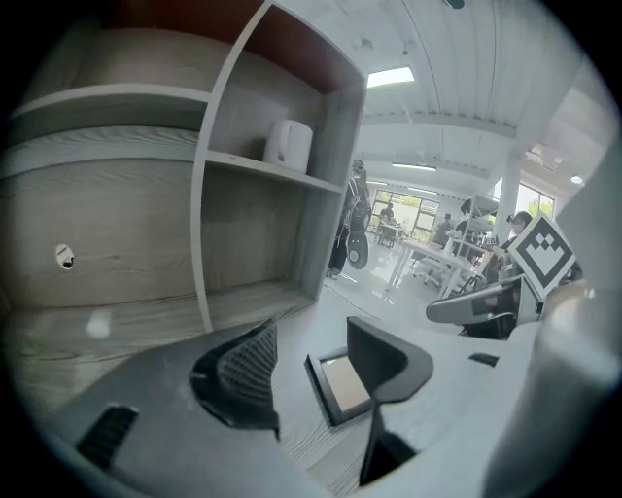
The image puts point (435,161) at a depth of 8.7 feet.
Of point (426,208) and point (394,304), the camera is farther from point (426,208).
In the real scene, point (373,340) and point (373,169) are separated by 16.6 feet, point to point.
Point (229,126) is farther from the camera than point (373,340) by 0.4 feet.
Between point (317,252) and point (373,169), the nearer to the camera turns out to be point (317,252).
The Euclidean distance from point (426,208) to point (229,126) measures 15.7 feet.
